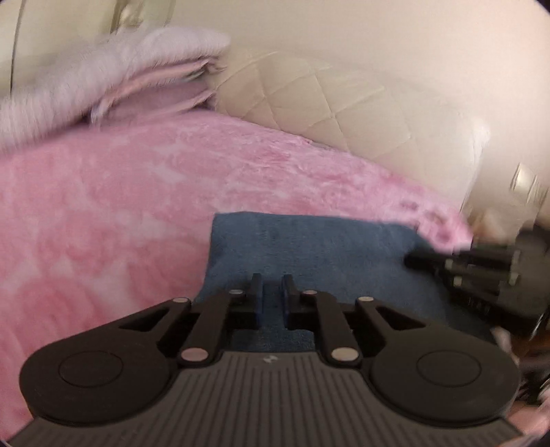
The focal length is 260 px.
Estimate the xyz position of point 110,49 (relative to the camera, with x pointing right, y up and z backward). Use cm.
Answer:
(-38.5, 40.8, -42.4)

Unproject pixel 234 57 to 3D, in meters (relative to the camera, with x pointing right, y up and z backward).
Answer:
(-0.120, 0.537, -0.728)

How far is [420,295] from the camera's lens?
161 millimetres

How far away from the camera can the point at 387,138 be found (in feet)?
1.862

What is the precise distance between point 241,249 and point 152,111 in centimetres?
63.6

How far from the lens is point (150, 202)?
0.309 m

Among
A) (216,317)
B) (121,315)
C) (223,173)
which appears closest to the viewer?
(216,317)

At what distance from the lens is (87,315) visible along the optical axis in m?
0.158

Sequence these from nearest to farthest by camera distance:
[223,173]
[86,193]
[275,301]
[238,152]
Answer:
[275,301]
[86,193]
[223,173]
[238,152]

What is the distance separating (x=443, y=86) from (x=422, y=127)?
26.7 centimetres

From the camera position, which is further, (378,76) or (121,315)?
(378,76)

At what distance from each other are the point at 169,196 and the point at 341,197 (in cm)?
26.2

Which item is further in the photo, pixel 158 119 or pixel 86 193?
pixel 158 119

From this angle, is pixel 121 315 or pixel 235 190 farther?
pixel 235 190

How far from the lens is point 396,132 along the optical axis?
556 millimetres

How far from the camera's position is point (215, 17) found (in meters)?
0.901

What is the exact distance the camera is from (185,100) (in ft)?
2.303

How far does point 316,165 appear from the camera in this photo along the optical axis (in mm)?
512

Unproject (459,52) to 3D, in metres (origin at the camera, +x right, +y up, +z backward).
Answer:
(0.608, 0.538, -0.519)

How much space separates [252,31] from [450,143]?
85.1 cm

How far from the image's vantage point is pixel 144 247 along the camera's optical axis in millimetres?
241

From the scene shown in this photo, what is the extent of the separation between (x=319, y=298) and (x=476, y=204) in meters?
0.909

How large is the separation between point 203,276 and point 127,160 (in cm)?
29.7
